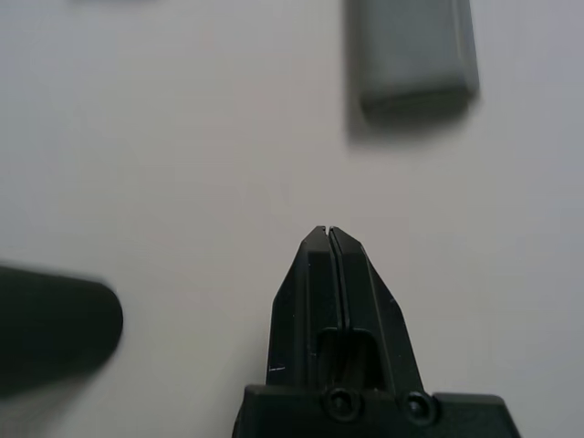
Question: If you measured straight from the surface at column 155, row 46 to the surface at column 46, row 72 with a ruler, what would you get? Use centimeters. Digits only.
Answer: 11.0

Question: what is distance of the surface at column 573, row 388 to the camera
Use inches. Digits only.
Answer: 6.8

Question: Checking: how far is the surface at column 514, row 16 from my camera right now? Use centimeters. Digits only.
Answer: 21.5

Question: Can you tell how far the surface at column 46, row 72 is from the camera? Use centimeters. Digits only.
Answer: 31.3

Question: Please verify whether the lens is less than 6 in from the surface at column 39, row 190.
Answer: No.

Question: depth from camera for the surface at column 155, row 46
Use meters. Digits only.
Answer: 0.286

